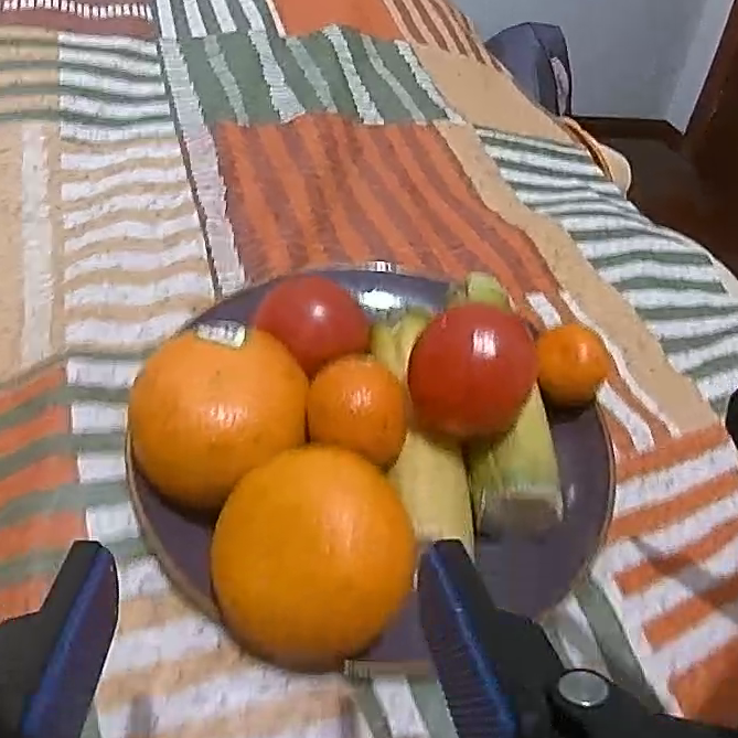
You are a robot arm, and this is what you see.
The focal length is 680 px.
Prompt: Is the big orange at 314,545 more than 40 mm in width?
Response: Yep

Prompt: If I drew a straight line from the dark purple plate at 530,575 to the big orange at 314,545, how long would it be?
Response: Approximately 98 mm

